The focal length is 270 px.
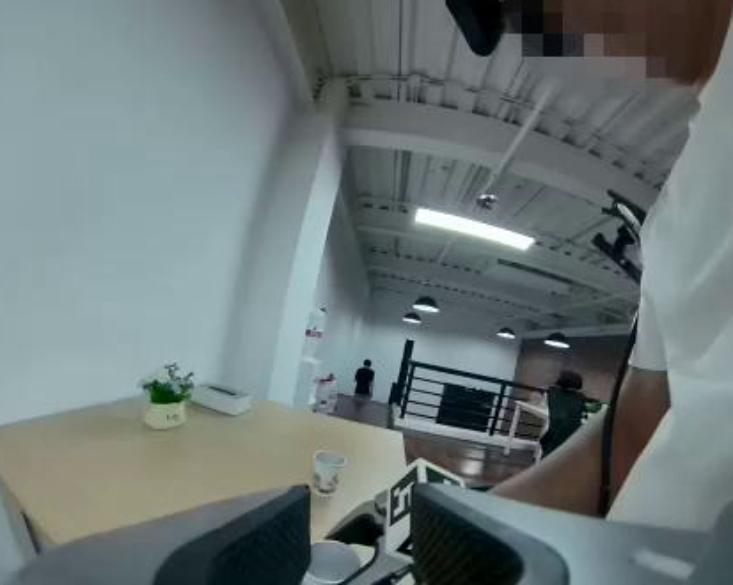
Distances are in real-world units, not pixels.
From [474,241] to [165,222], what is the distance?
12.178ft

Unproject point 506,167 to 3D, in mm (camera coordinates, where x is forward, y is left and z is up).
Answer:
(1900, -1054, 973)

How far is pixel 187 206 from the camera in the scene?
36.80 inches

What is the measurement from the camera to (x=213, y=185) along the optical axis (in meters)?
1.066

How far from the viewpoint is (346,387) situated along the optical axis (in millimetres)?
4210

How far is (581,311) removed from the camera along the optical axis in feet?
13.962

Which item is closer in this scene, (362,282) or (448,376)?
(448,376)

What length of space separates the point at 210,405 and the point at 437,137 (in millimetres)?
2182

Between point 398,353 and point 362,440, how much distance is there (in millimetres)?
3561

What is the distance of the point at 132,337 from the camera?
72.8cm

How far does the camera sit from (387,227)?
12.547 feet

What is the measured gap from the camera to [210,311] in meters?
1.161

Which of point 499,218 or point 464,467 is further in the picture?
point 499,218

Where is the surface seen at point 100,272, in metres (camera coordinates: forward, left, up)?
(0.597, 0.785, 0.099)

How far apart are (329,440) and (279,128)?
1730mm

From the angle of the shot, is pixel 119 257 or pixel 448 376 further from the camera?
pixel 448 376

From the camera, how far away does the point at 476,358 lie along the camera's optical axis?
4271mm

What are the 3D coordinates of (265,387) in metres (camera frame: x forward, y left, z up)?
(1.385, 0.576, -0.529)

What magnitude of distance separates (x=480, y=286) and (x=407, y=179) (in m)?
2.351

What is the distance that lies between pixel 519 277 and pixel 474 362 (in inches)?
62.76

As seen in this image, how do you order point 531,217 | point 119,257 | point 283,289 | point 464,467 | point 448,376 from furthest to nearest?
point 448,376 > point 531,217 > point 464,467 > point 283,289 > point 119,257

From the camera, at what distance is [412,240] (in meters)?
4.227

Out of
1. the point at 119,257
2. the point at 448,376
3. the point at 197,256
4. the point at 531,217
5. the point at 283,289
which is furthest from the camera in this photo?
the point at 448,376
